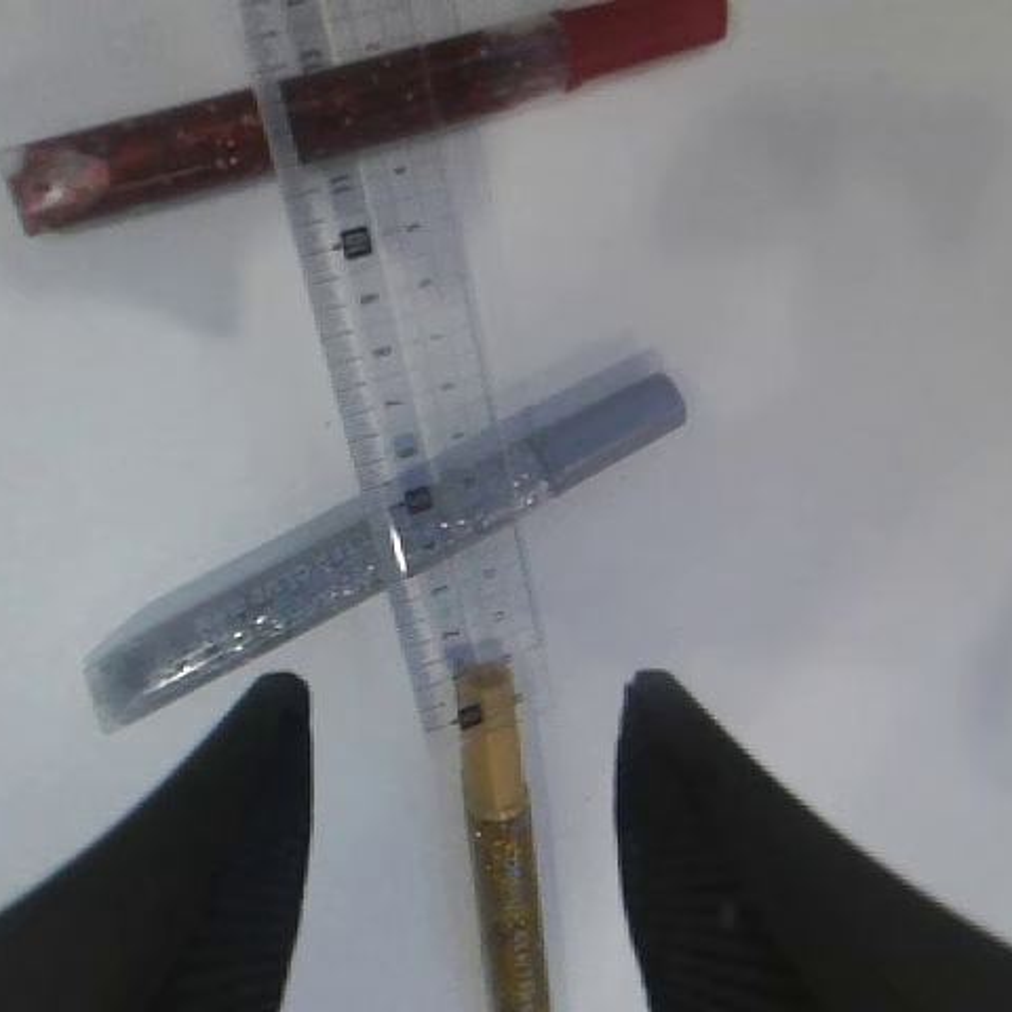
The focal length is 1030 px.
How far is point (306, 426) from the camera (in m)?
0.203
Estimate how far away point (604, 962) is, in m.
0.266
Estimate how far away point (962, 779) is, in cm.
28.5
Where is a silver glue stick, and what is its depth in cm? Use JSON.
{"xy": [384, 549], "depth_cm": 20.6}
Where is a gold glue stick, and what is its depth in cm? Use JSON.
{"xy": [500, 846], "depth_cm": 23.2}
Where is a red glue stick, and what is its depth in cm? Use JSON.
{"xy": [363, 117], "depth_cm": 18.0}
